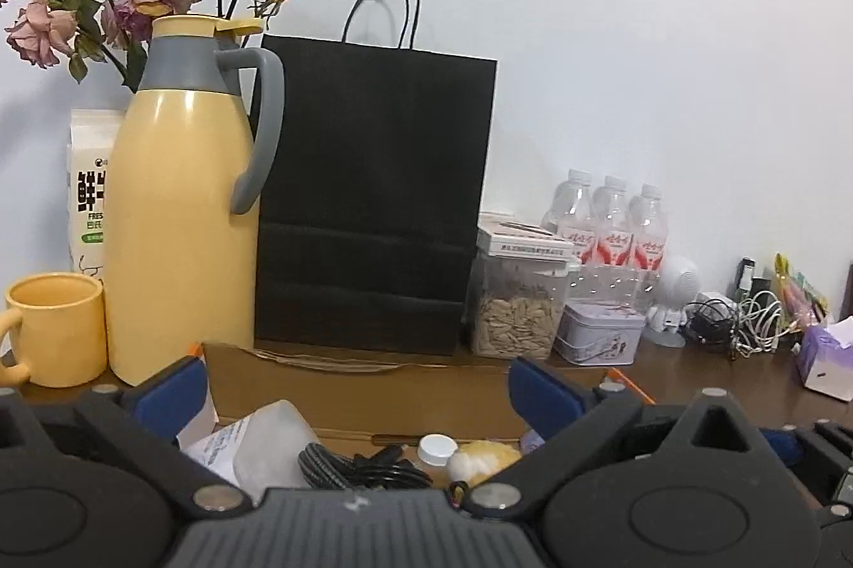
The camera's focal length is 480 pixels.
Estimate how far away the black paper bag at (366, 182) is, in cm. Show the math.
Real size ~ 32.2 cm
Edges: (351, 346), (380, 47)
Size in the image = sqrt((380 - 351)**2 + (346 - 47)**2) = 300 px
Distance = focal length * real size / size in the image = 480 * 32.2 / 300 = 51.5 cm
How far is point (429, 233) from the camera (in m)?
0.49
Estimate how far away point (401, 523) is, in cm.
5.5
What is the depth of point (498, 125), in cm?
58.6
